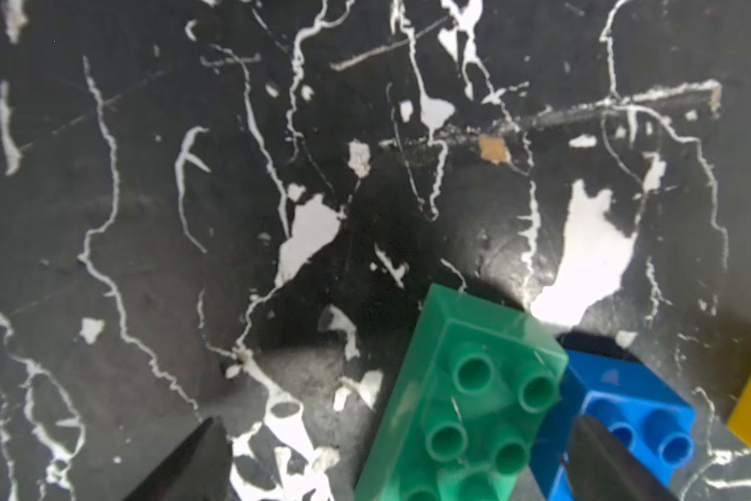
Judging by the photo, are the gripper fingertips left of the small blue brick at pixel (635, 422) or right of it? Left.
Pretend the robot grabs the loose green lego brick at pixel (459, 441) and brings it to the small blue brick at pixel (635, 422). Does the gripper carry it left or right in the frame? Right.
